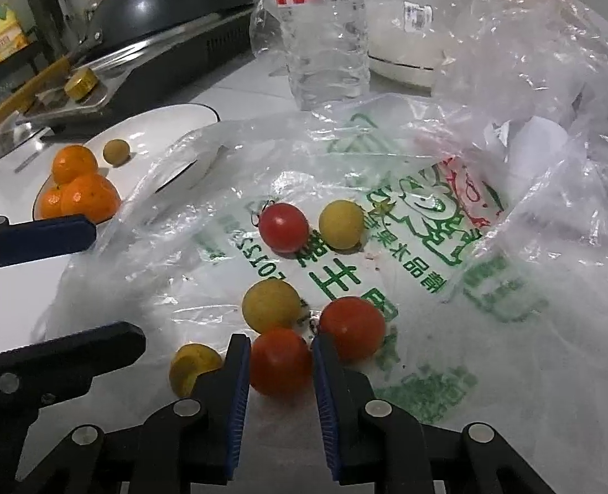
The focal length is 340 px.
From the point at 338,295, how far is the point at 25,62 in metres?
1.192

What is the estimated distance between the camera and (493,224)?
0.161 m

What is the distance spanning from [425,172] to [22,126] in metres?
0.766

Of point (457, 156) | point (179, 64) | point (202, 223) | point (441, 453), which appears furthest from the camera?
point (179, 64)

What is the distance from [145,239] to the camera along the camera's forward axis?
178 mm

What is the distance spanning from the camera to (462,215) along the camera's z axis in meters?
0.185

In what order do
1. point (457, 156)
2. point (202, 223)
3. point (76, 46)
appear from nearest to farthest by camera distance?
point (457, 156) → point (202, 223) → point (76, 46)

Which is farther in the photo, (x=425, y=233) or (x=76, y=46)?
(x=76, y=46)

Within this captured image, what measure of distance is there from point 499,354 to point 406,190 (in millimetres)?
117

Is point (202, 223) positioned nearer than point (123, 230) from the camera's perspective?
No

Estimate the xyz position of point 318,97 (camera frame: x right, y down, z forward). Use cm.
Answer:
(1.3, -12.3, 26.0)

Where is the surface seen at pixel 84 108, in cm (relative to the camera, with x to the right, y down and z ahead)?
(-23.0, -15.0, 28.6)

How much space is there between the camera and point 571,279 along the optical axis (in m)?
0.131

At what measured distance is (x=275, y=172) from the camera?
21.4cm

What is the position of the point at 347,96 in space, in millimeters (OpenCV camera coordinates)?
(36, -122, 257)

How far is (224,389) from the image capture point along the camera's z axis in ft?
0.286

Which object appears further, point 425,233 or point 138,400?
point 425,233

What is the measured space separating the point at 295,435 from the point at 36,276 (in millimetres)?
226

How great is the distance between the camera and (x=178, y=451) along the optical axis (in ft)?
0.199

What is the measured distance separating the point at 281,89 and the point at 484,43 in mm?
247

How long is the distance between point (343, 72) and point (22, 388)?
0.272 meters

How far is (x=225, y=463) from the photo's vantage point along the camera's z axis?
63 millimetres

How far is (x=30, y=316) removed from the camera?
0.581 feet
